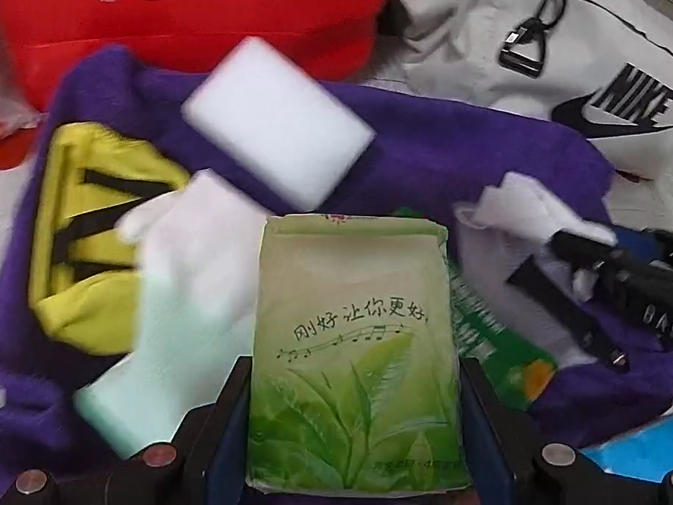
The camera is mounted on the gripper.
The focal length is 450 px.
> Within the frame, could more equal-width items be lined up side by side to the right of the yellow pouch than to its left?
Yes.
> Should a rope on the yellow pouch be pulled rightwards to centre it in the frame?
Yes.
